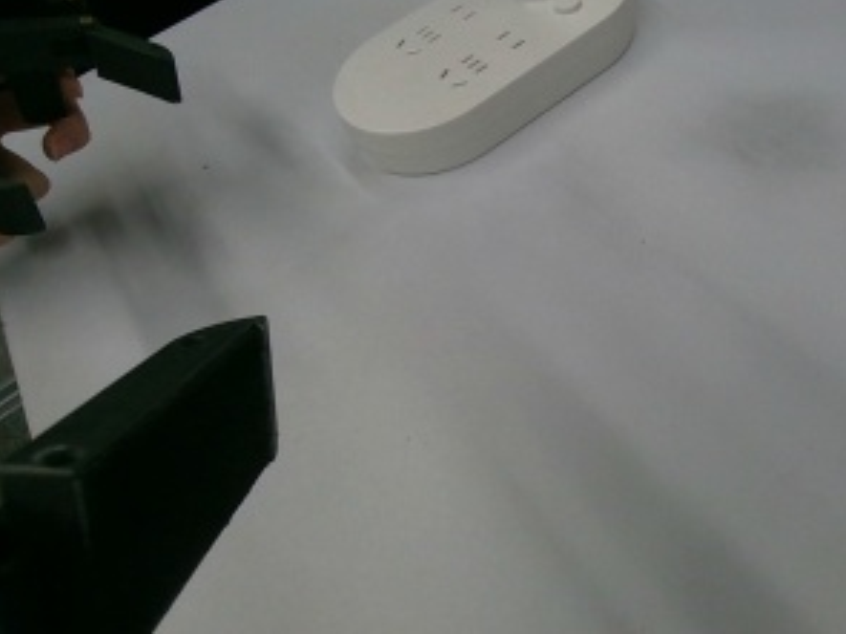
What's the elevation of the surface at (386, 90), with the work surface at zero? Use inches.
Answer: 1.2 inches
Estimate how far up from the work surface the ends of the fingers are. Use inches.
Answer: 4.8 inches
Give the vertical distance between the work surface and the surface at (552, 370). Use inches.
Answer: 0.0 inches
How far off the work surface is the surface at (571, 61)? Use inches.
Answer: 0.8 inches
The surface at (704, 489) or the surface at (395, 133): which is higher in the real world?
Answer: the surface at (395, 133)
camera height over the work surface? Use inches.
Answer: 8.6 inches
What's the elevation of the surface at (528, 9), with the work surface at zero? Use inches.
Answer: 1.2 inches
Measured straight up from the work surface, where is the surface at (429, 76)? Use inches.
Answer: 1.2 inches
